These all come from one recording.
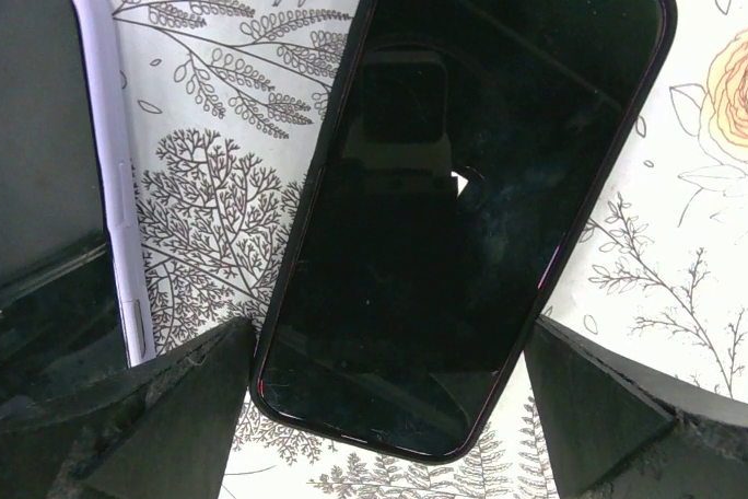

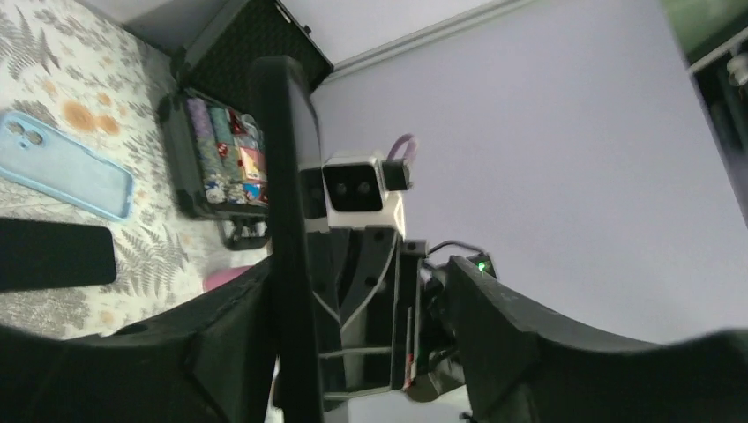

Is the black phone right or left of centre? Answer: Left.
